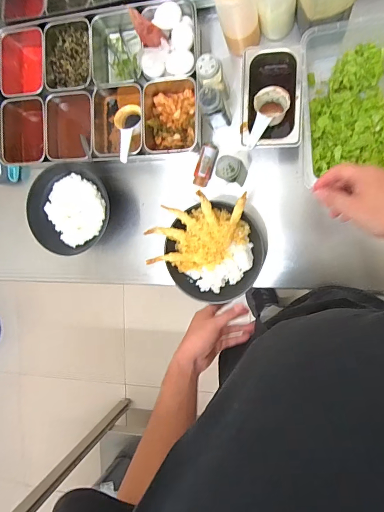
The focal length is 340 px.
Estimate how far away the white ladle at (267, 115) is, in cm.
59.5
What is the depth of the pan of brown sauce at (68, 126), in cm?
68.0
